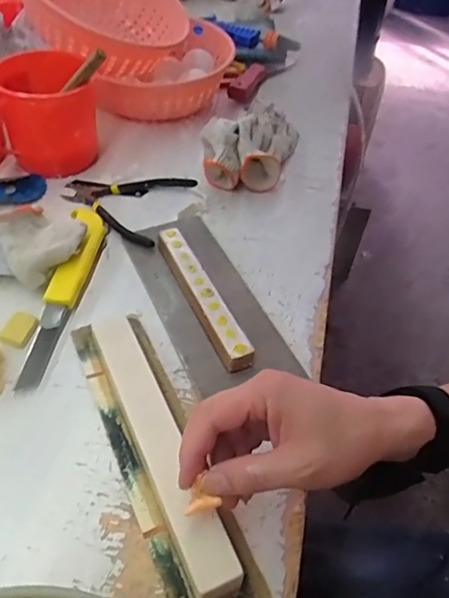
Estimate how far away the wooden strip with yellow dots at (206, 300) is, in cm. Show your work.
Opposite edges: (160, 230), (246, 368)
Real size across the view ≈ 15.7 cm
Size in pixels = √((246 − 160)² + (368 − 230)²) = 163 px
Focal length ≈ 520 px
Distance = focal length × real size / size in pixels = 520 × 15.7 / 163 = 50.1 cm
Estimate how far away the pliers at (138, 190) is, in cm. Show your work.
Opposite edges: (65, 185), (197, 184)
Real size across the view ≈ 15.8 cm
Size in pixels = √((197 − 65)² + (185 − 184)²) = 132 px
Distance = focal length × real size / size in pixels = 520 × 15.8 / 132 = 62.2 cm
